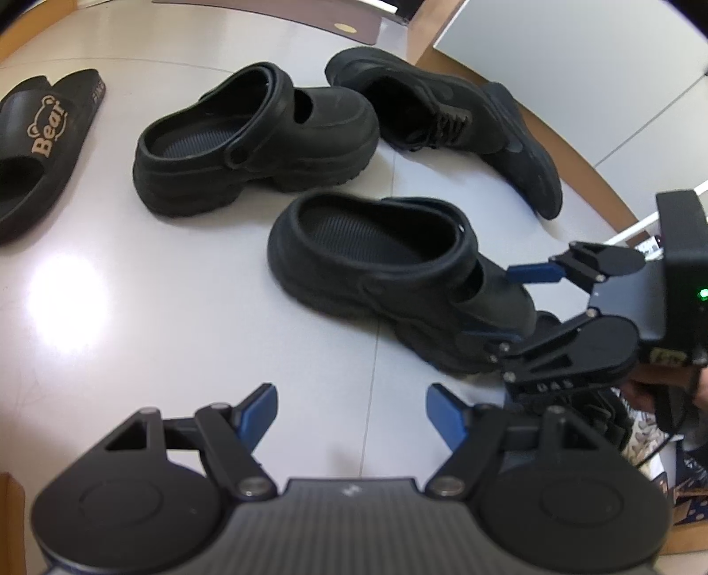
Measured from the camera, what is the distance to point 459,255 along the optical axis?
221 millimetres

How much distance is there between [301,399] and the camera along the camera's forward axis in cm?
25.4

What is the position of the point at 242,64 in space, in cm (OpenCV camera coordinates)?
(-16.8, -38.4, 37.6)

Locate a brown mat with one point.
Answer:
[309, 13]

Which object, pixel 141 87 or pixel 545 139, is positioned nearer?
pixel 141 87

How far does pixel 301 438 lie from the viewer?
24.2 centimetres

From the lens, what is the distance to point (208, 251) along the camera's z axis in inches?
10.46

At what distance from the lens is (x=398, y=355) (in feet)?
0.99

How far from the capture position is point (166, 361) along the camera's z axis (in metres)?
0.22

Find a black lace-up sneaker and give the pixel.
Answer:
[443, 105]

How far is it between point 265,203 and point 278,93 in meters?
0.12

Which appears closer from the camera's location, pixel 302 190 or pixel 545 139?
pixel 302 190

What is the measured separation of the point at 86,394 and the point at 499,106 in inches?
27.48

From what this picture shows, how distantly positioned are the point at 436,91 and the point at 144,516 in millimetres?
491

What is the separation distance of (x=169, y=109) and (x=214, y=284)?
0.848 ft

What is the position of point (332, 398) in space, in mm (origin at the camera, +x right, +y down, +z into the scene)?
(-15, 71, 264)

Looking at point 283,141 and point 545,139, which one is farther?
point 545,139

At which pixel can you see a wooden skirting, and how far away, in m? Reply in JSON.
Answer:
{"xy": [568, 159], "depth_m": 0.591}

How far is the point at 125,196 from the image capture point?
0.25 metres

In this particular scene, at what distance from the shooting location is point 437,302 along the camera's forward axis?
9.73 inches
